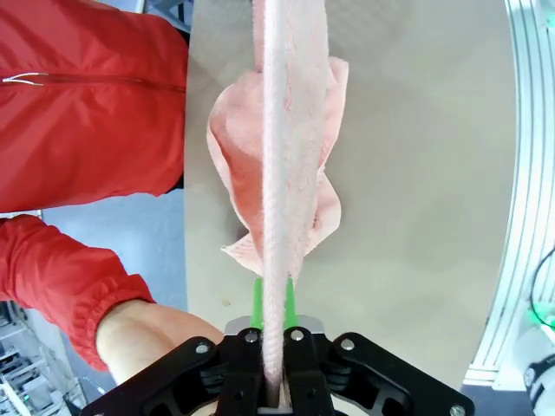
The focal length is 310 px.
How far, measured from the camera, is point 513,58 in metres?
0.349

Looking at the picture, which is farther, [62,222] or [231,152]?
[62,222]

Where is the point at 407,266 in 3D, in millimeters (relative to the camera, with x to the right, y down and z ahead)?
(211, 87, 476)

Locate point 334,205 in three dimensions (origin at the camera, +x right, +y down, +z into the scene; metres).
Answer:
(0.093, -0.012, 0.505)

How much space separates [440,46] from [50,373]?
17.162 feet

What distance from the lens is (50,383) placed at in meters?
3.187

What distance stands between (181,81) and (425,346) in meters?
0.680

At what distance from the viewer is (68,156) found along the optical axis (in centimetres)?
38.6

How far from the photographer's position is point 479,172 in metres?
0.408

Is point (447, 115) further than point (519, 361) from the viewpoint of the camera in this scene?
No

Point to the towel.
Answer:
(286, 173)

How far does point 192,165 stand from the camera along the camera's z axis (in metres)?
0.606

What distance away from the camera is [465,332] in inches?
17.66

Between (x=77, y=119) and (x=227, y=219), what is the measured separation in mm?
326

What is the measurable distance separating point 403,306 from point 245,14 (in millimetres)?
600

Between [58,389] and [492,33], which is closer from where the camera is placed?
[492,33]

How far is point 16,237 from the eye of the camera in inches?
13.38

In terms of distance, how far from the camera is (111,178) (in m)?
0.499
